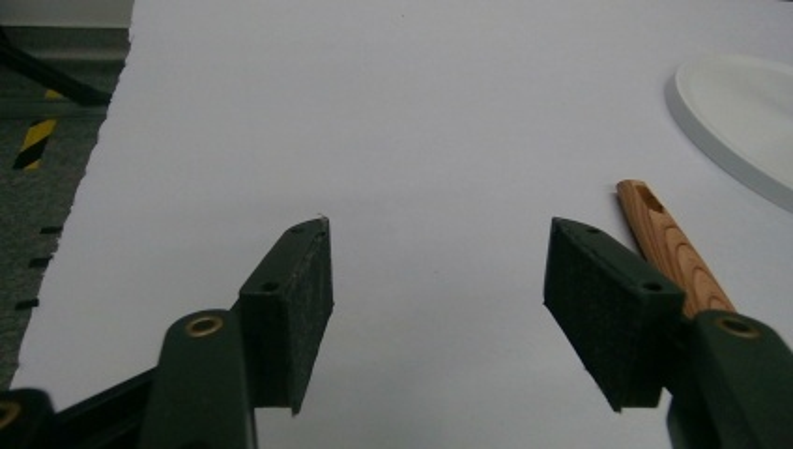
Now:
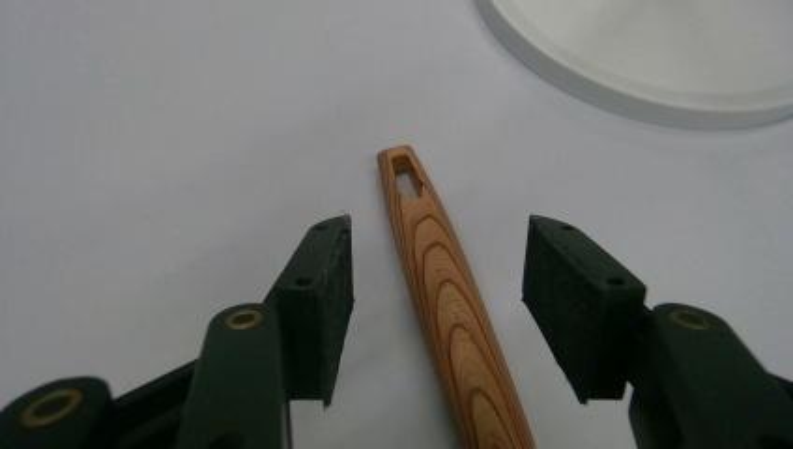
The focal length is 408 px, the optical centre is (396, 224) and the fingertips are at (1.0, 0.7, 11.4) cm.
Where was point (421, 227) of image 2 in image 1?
[669, 231]
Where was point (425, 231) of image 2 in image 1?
[673, 234]
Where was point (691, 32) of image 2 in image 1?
out of view
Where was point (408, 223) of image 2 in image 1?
[658, 226]
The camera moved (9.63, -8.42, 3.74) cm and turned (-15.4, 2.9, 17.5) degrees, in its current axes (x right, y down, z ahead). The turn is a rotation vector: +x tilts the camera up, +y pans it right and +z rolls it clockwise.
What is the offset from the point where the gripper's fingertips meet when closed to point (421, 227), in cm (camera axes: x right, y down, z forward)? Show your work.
Same point in image 1: (669, 231)
Lens distortion: small
Without the rotation = (669, 231) rotated by (15.4, -2.9, -17.5) degrees = (628, 39)
Disparity in x = 628 - 421 = 207 px
Pixels from centre = 628 - 396 = 232 px
Depth = (focal length × move right - pixels from centre × move ahead) / disparity = (408 × 9.63 - 232 × 3.74) / 207 = (3929.04 - 867.68) / 207 = 3061.36 / 207 = 14.8 cm
Right of the camera = (x - centre x) × depth / focal length = (421 - 396) × 14.8 / 408 = 0.9 cm
Down from the camera = (y - centre y) × depth / focal length = (227 - 224) × 14.8 / 408 = 0.1 cm
From the fingertips = (right, down, depth) - fingertips = (0.9, 0.1, 14.8) - (1.0, 0.7, 11.4) = (-0.1, -0.6, 3.4) cm
Would the fingertips close on that exact spot? no
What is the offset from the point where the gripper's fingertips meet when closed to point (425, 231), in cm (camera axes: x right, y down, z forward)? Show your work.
Same point in image 1: (673, 234)
Lens distortion: small
Without the rotation = (673, 234) rotated by (15.4, -2.9, -17.5) degrees = (632, 41)
Disparity in x = 632 - 425 = 207 px
Pixels from centre = 632 - 396 = 236 px
Depth = (focal length × move right - pixels from centre × move ahead) / disparity = (408 × 9.63 - 236 × 3.74) / 207 = (3929.04 - 882.64) / 207 = 3046.4 / 207 = 14.7 cm
Right of the camera = (x - centre x) × depth / focal length = (425 - 396) × 14.7 / 408 = 1.0 cm
Down from the camera = (y - centre y) × depth / focal length = (231 - 224) × 14.7 / 408 = 0.3 cm
From the fingertips = (right, down, depth) - fingertips = (1.0, 0.3, 14.7) - (1.0, 0.7, 11.4) = (0.0, -0.4, 3.3) cm
Would the fingertips close on that exact spot? no
